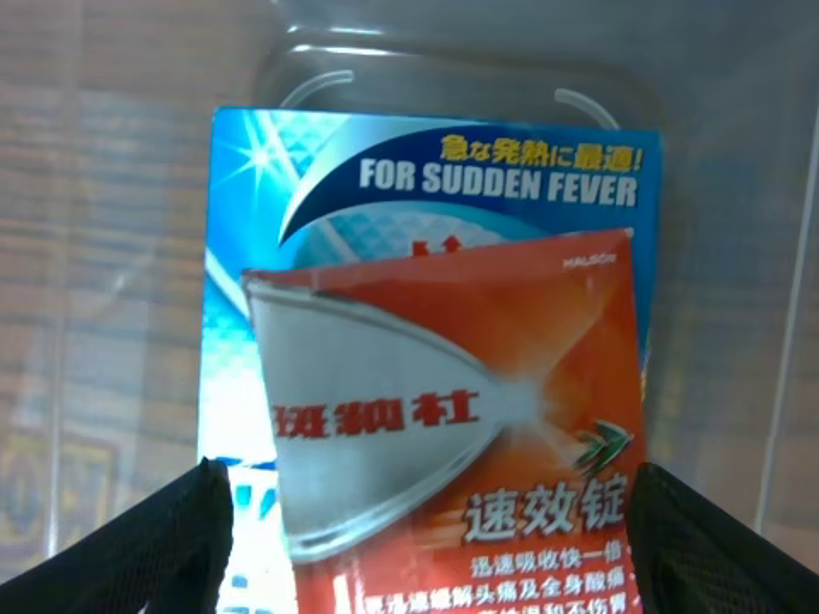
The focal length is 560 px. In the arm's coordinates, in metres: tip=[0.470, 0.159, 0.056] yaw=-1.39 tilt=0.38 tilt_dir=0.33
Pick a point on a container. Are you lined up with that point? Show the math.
Container: pixel (806, 96)
Going straight down, the gripper lands at: (430, 486)
Error right in the picture ~ 0.098 m
Error up in the picture ~ 0.089 m
Picture right, in the arm's axes = (cos(yaw), sin(yaw)) = (cos(-1.39), sin(-1.39)) = (0.180, -0.984)
Picture up, in the arm's axes = (-sin(yaw), cos(yaw)) = (0.984, 0.180)
Move = error right * picture right + error up * picture up = 0.098 * (0.180, -0.984) + 0.089 * (0.984, 0.180) = (0.105, -0.080) m
Target = tip + move = (0.470, 0.159) + (0.105, -0.080) = (0.575, 0.079) m
Distance to move = sqrt(0.105**2 + (-0.080)**2) = 0.132 m
Lined up (within 0.02 m)? 0.132 >= 0.02, so no
